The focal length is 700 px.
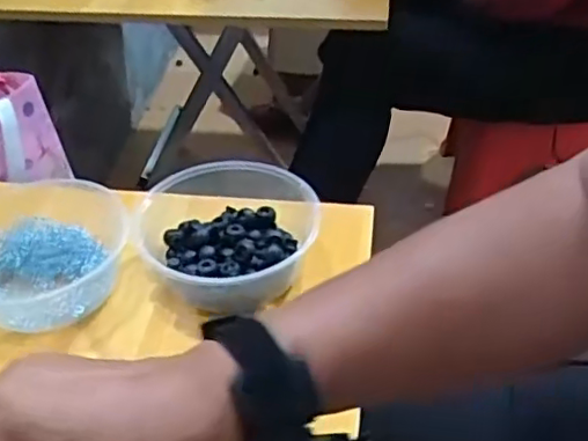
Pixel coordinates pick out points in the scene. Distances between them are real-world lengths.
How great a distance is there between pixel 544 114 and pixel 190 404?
0.97m

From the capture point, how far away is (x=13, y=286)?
1.826 ft

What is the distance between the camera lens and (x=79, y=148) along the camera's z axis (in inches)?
56.11

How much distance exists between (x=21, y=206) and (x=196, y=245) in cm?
15.4

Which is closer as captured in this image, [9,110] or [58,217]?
[58,217]

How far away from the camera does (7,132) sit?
2.648ft

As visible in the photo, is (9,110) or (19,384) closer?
(19,384)

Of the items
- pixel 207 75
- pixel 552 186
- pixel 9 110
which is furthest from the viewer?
pixel 207 75

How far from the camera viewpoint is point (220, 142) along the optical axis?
171.3 cm

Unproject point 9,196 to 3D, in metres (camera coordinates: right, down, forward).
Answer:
(-0.238, -0.020, 0.579)

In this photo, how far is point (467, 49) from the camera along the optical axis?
100.4 cm

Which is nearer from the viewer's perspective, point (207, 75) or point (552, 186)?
point (552, 186)

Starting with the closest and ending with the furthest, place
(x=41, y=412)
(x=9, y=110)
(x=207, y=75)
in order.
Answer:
(x=41, y=412), (x=9, y=110), (x=207, y=75)

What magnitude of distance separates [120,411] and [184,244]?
0.986 feet

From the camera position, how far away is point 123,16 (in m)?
0.99

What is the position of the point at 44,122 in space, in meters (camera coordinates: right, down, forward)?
(-0.313, -0.123, 0.872)

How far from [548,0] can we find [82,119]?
867 millimetres

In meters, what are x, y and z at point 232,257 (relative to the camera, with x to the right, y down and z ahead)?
(-0.049, 0.030, 0.555)

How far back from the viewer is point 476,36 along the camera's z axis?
99.2 centimetres

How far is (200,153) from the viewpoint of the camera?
171.5cm

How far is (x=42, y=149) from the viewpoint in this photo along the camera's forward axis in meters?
0.87

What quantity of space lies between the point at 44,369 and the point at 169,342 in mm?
235

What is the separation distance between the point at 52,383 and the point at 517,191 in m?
0.23
